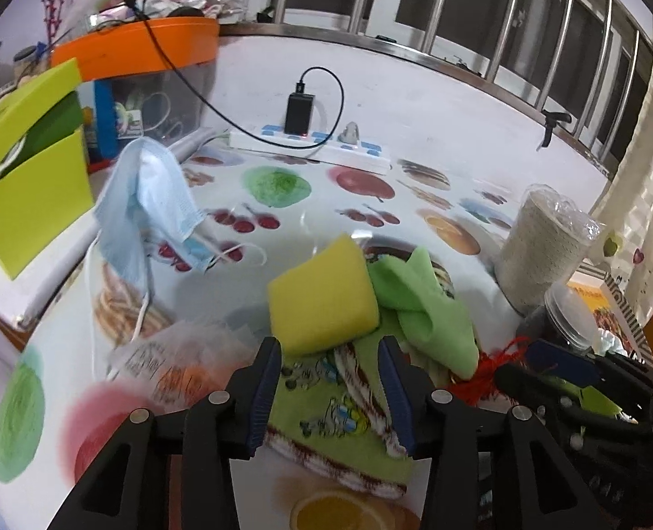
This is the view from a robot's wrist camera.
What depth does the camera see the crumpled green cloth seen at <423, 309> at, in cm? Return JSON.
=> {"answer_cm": 14}
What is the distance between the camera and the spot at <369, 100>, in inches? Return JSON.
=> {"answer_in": 18}
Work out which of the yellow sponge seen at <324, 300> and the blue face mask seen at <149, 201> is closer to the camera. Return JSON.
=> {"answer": "yellow sponge"}
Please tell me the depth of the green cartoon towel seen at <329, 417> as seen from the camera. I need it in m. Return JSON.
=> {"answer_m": 0.13}
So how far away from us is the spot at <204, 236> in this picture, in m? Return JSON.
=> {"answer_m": 0.22}
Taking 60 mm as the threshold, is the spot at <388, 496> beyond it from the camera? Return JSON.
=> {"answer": true}
